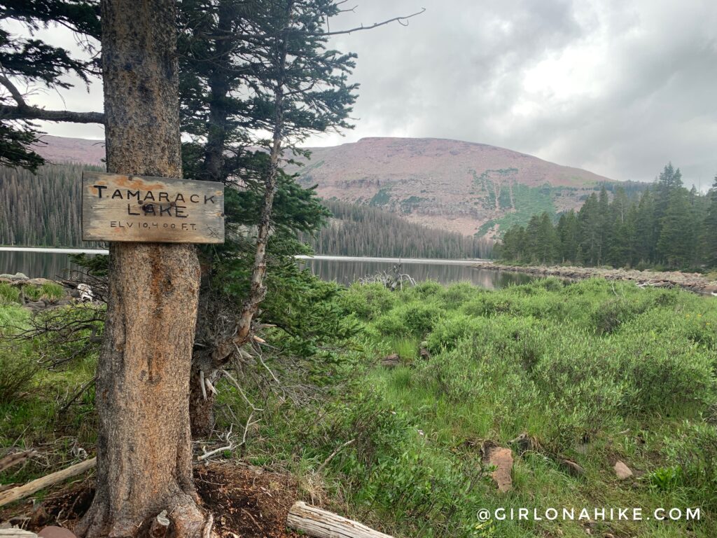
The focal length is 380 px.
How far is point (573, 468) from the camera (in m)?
4.207
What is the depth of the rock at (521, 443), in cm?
450.8
